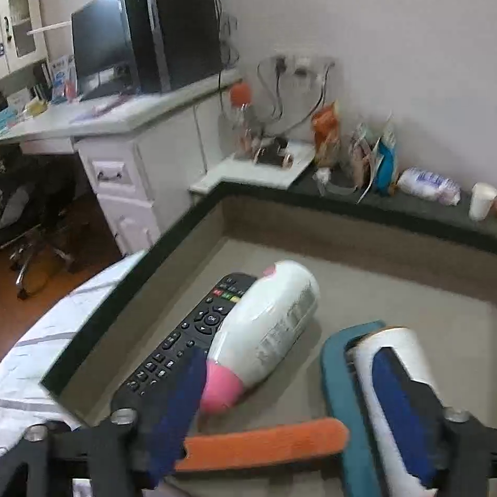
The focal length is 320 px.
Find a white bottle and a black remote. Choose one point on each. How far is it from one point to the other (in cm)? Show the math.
White bottle: pixel (256, 334), depth ≈ 18.3 cm
Black remote: pixel (195, 332), depth ≈ 21.7 cm
Gap across the image ≈ 4.7 cm
Depth gap = 21.7 - 18.3 = 3.4 cm
Distance = √(gap across the image² + depth gap²) = √(4.7² + 3.4²) = 5.8 cm
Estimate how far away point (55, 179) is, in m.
1.232
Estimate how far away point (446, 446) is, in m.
0.067
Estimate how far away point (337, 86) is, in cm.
90.6
